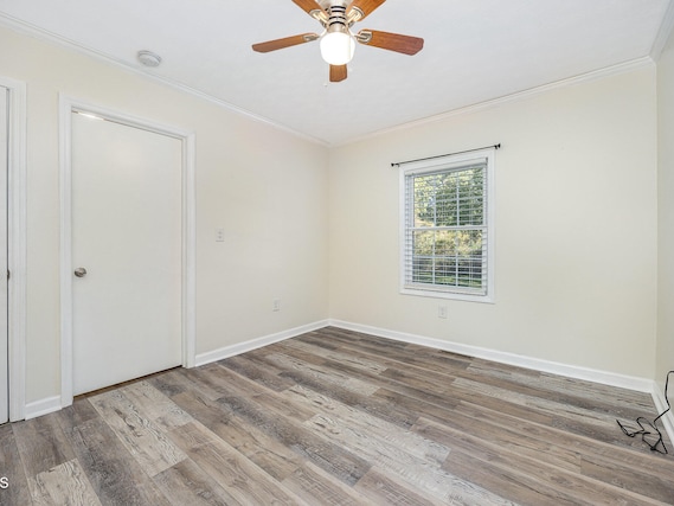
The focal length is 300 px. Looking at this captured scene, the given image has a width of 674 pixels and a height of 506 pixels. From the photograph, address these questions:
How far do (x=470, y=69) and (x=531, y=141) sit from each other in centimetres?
89

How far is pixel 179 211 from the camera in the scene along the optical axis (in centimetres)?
284

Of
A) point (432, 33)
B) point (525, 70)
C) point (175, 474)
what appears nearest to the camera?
point (175, 474)

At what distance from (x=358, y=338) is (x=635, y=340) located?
8.31ft

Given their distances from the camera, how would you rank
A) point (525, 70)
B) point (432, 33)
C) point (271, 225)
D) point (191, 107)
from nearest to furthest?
point (432, 33), point (525, 70), point (191, 107), point (271, 225)

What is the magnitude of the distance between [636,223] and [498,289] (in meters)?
1.15

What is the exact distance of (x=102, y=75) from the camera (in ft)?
7.69

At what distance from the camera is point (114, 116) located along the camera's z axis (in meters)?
2.40

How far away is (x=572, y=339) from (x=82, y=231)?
157 inches

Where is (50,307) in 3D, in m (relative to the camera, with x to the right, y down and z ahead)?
(-1.94, 0.37, 2.14)

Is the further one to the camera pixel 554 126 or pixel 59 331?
pixel 554 126

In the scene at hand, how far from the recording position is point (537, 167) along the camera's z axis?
268 cm

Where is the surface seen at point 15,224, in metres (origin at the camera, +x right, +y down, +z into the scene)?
(-2.03, -0.18, 2.00)

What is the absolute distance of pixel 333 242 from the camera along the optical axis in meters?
4.29

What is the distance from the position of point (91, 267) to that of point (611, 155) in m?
4.13

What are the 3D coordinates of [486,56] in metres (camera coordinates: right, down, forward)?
(1.12, -1.47, 2.23)

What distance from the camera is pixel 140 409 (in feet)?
7.02

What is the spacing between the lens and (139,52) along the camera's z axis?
7.45ft

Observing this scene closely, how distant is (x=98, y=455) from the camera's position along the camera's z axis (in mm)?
1680

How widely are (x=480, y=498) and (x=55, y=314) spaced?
2.79m

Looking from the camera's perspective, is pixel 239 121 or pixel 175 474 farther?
pixel 239 121

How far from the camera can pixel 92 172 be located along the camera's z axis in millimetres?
2346

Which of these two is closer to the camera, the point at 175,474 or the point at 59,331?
the point at 175,474
